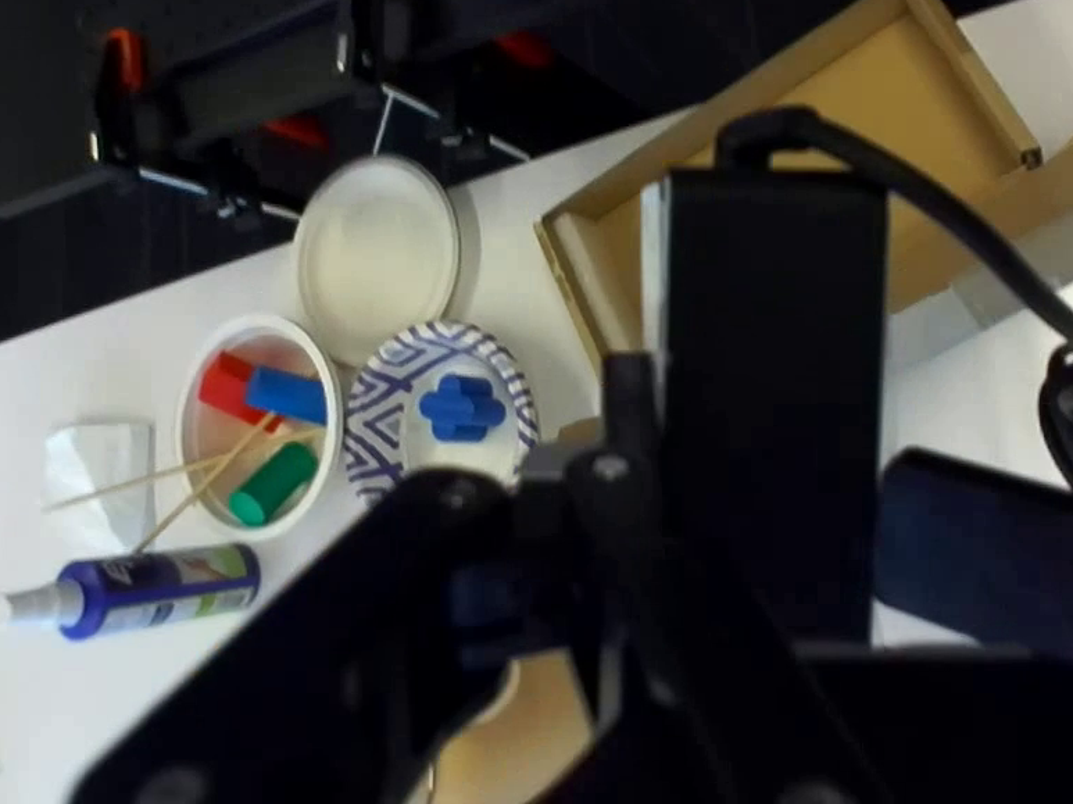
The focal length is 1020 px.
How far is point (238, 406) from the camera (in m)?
0.728
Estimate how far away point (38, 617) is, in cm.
63.3
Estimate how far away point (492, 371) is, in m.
0.659
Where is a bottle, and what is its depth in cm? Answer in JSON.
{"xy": [115, 593], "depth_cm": 66.9}
